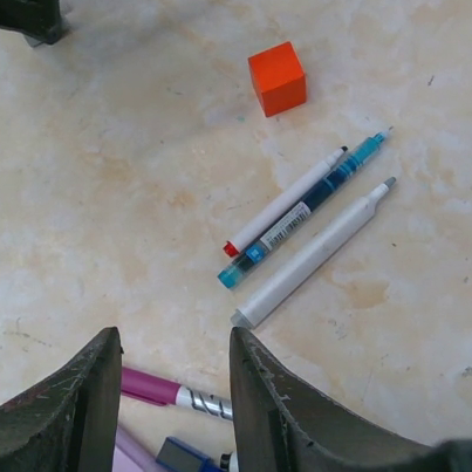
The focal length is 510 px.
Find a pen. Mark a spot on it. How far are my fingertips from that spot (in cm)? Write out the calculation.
Where the fingertips would meet: pixel (175, 341), depth: about 14.9 cm
Pen: pixel (238, 268), depth: about 26.6 cm
Ahead = object depth - fingertip depth = 26.6 - 14.9 = 11.7 cm
Right of the fingertips: about 3.0 cm
Down from the fingertips: about -2.2 cm
Straight-line distance = sqrt(ahead^2 + right^2 + down^2) = sqrt(11.7^2 + 3.0^2 + (-2.2)^2) = 12.3 cm
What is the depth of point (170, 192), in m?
0.295
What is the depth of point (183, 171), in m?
0.296
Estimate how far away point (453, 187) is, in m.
0.258
